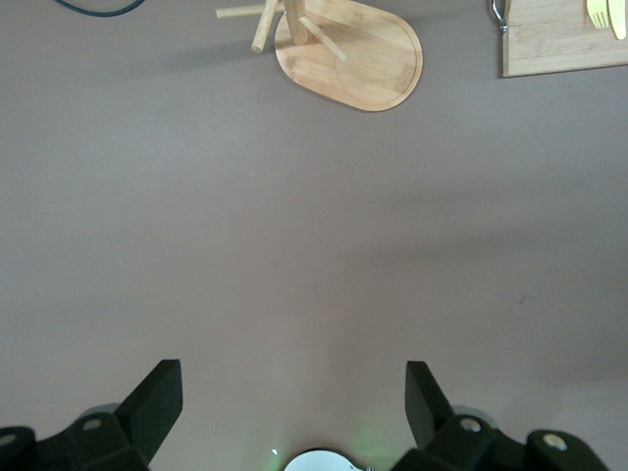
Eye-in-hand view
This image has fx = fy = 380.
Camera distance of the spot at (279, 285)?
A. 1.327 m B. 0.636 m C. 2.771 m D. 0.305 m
B
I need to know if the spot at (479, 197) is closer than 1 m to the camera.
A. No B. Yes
B
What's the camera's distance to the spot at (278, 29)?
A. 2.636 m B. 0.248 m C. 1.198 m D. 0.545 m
D
